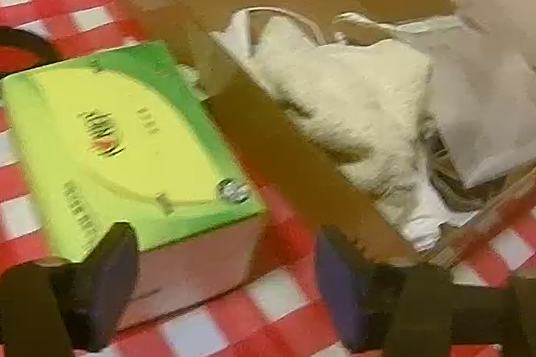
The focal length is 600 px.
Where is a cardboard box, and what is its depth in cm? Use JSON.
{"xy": [113, 135], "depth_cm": 28.6}
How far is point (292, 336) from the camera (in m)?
0.31
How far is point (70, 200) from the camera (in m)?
0.26
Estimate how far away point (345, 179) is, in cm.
31.1
